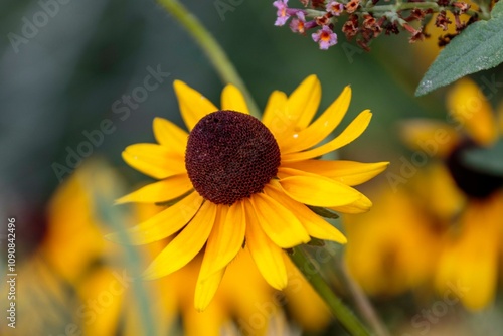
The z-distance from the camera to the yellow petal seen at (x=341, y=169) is 0.25 meters.
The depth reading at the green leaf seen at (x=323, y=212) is 0.25 meters.
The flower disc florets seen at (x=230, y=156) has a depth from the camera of 0.25 meters.
